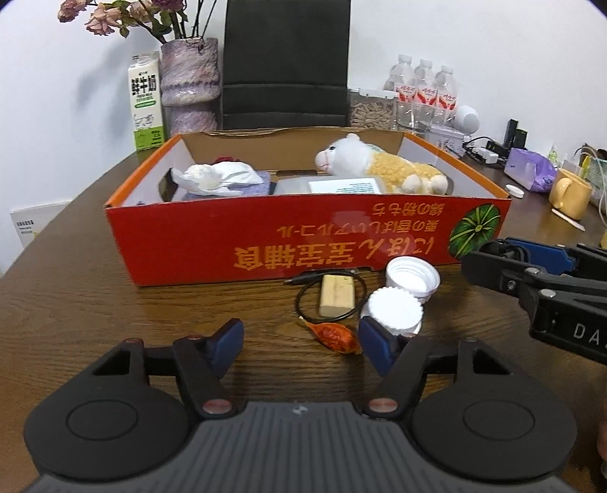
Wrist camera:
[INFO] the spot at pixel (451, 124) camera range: 61.1 centimeters
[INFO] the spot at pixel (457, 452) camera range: 3.9 centimeters
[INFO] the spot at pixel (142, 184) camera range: 21.0 centimeters
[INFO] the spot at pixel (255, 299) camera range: 19.9 centimeters
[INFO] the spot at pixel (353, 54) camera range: 55.4 centimeters
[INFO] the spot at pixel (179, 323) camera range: 17.7 centimeters
